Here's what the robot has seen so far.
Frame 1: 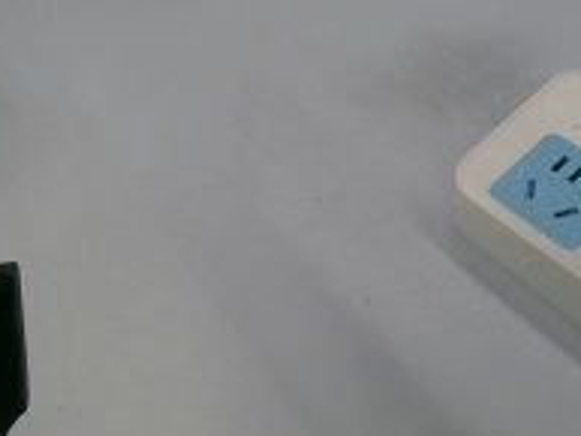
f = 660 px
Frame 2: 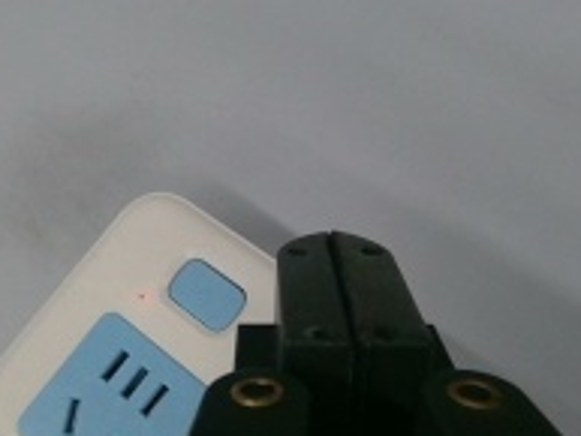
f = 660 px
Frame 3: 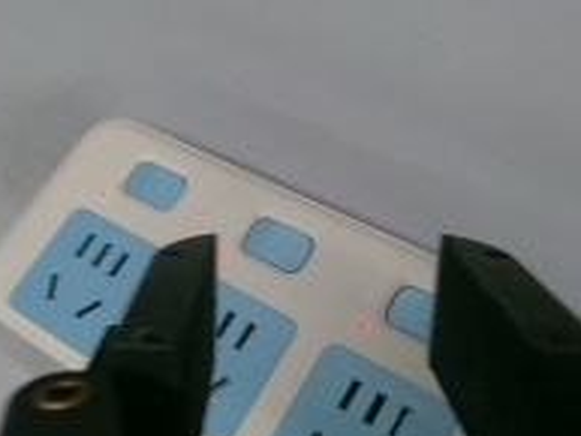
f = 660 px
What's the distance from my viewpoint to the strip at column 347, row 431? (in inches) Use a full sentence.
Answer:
As far as I can tell, the strip at column 347, row 431 is 5.7 in from the camera.
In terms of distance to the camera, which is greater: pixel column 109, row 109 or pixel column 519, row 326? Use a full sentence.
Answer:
Seen from the camera, of pixel column 109, row 109 and pixel column 519, row 326 the further one is pixel column 109, row 109.
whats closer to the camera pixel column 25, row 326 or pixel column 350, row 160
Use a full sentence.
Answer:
In this photo, of pixel column 25, row 326 and pixel column 350, row 160, the one closer to the camera is pixel column 25, row 326.
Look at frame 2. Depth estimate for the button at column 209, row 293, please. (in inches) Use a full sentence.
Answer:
The range from the camera to the button at column 209, row 293 is 5.8 in.
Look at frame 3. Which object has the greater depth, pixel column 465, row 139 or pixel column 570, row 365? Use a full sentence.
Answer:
Seen from the camera, of pixel column 465, row 139 and pixel column 570, row 365 the further one is pixel column 465, row 139.
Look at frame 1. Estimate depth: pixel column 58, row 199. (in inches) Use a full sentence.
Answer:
The estimated depth of pixel column 58, row 199 from the camera is 11.3 in.
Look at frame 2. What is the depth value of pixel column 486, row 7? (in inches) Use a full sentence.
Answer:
The camera sees pixel column 486, row 7 at a depth of 7.7 in.
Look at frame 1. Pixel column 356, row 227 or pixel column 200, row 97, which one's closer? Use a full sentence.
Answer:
Between pixel column 200, row 97 and pixel column 356, row 227, the one that comes first in depth is pixel column 356, row 227.
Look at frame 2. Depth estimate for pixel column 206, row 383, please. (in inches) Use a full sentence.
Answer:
The camera's distance to pixel column 206, row 383 comes out to 5.5 in.
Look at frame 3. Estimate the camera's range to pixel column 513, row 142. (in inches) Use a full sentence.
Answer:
The z-distance from the camera to pixel column 513, row 142 is 8.1 in.
